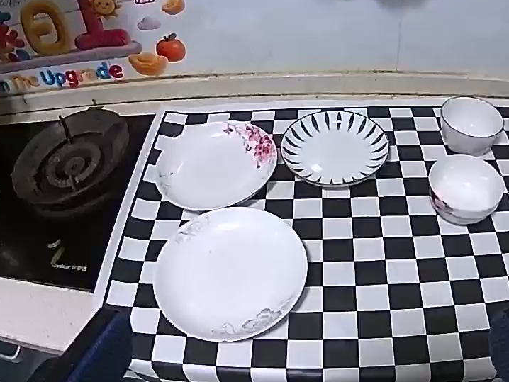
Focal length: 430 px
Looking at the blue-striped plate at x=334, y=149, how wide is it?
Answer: 179mm
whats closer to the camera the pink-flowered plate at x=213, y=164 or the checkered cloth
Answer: The checkered cloth
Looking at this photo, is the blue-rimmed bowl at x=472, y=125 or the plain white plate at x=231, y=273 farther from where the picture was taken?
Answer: The blue-rimmed bowl
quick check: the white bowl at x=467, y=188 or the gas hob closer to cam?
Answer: The white bowl
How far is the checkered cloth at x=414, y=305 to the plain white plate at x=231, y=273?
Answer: 243mm
